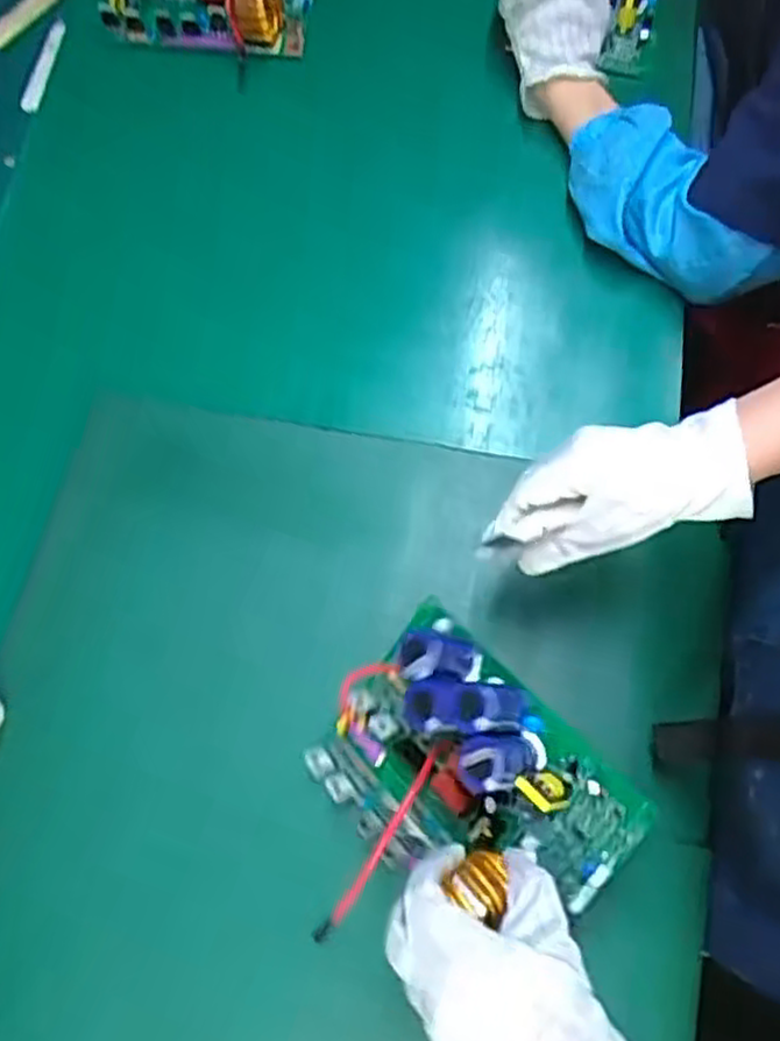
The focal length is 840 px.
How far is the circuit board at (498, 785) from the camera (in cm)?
50.2
